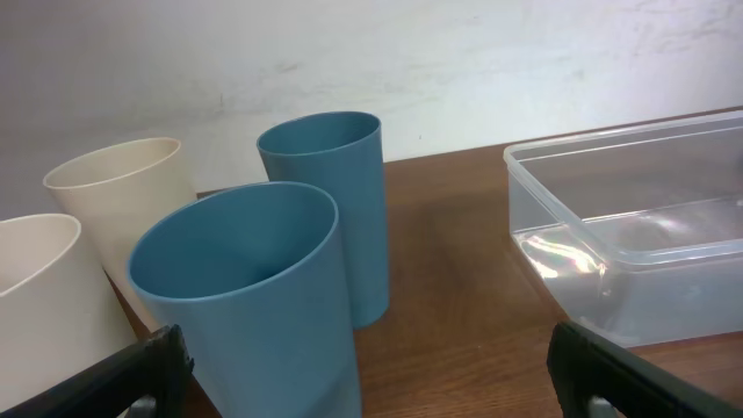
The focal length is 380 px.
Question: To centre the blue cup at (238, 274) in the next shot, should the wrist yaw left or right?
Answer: left

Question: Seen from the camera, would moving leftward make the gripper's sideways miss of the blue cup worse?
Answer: no

